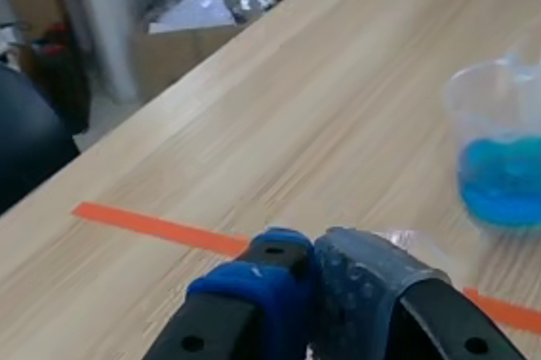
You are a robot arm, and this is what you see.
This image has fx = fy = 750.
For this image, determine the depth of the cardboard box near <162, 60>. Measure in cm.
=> 247 cm.
